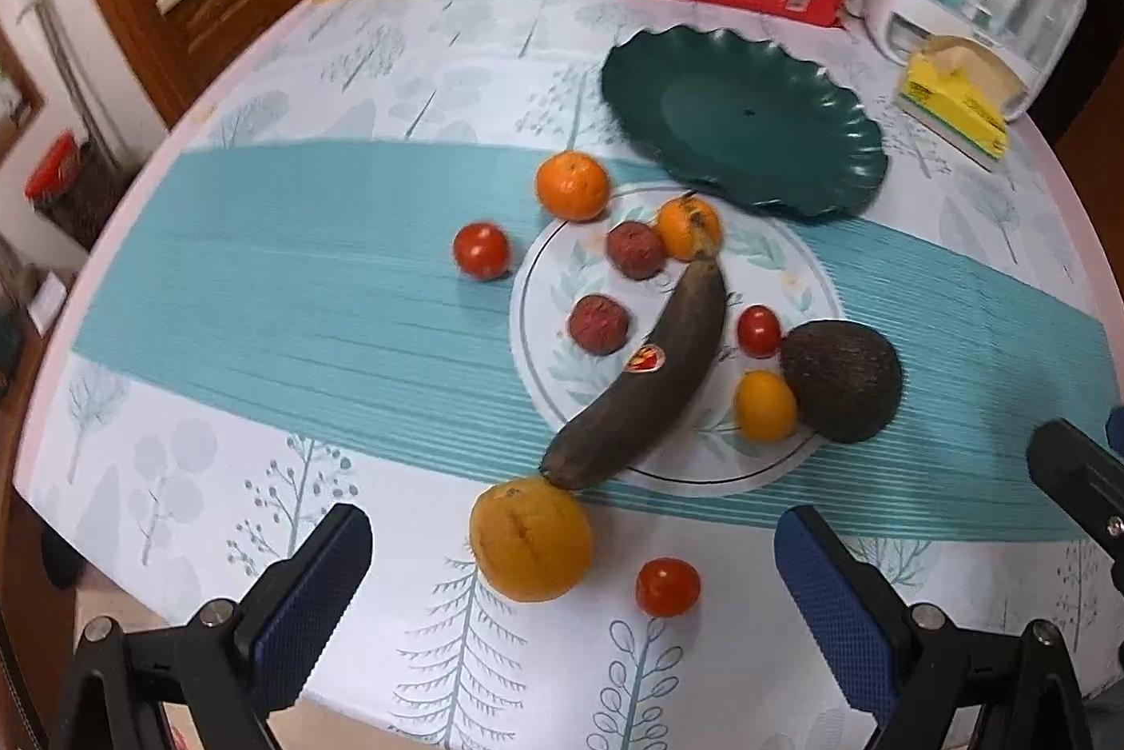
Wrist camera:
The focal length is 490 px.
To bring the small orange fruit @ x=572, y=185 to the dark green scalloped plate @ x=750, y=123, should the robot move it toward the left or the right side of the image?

right

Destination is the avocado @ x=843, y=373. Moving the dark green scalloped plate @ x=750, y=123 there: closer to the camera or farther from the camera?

closer

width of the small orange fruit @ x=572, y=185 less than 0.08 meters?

yep

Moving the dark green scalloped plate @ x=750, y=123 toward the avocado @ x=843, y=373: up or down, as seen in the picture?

down

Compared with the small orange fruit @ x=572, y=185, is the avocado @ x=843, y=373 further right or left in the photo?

right

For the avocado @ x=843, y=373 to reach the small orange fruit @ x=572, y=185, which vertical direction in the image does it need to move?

up

